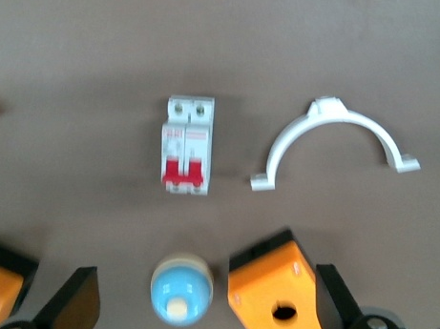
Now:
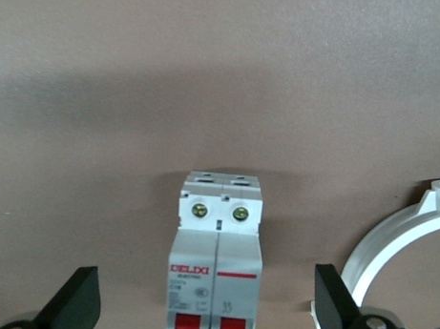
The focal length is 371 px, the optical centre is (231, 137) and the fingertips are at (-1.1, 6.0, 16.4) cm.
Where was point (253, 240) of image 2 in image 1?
[207, 123]
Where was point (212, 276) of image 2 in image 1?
[184, 135]
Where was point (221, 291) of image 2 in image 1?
[189, 143]
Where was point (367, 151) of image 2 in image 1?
[278, 81]
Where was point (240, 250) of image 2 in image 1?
[199, 126]
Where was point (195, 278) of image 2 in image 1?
[175, 137]
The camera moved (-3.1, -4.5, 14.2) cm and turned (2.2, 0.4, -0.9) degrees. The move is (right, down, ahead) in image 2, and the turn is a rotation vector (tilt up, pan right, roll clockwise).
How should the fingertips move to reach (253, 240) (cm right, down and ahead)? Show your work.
In image 1: (207, 123)
Lens distortion: small
Corrected for the turn = (207, 123) rotated by (-2.2, -0.4, 0.9) degrees = (205, 137)
Disparity in y = 137 - 240 = -103 px
Pixels from centre = 137 - 137 = 0 px
Depth = (focal length × move down - pixels from centre × move ahead) / disparity = (371 × (-4.5) - 0 × 14.2) / (-103) = (-1669.5 - 0) / (-103) = -1669.5 / (-103) = 16.2 cm
Right of the camera = (x - centre x) × depth / focal length = (253 - 231) × 16.2 / 371 = 1.0 cm
Down from the camera = (y - centre y) × depth / focal length = (240 - 137) × 16.2 / 371 = 4.5 cm
From the fingertips = (right, down, depth) - fingertips = (1.0, 4.5, 16.2) - (-1.1, 6.0, 16.4) = (2.1, -1.5, -0.2) cm
Would the fingertips close on that exact spot? maybe
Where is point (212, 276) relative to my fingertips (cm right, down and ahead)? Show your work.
In image 1: (184, 135)
Lens distortion: small
Corrected for the turn = (184, 135) rotated by (-2.2, -0.4, 0.9) degrees = (181, 148)
Disparity in y = 148 - 276 = -128 px
Pixels from centre = 148 - 137 = 11 px
Depth = (focal length × move down - pixels from centre × move ahead) / disparity = (371 × (-4.5) - 11 × 14.2) / (-128) = (-1669.5 - 156.2) / (-128) = -1825.7 / (-128) = 14.3 cm
Right of the camera = (x - centre x) × depth / focal length = (212 - 231) × 14.3 / 371 = -0.7 cm
Down from the camera = (y - centre y) × depth / focal length = (276 - 137) × 14.3 / 371 = 5.4 cm
From the fingertips = (right, down, depth) - fingertips = (-0.7, 5.4, 14.3) - (-1.1, 6.0, 16.4) = (0.4, -0.6, -2.1) cm
Would the fingertips close on that exact spot? yes
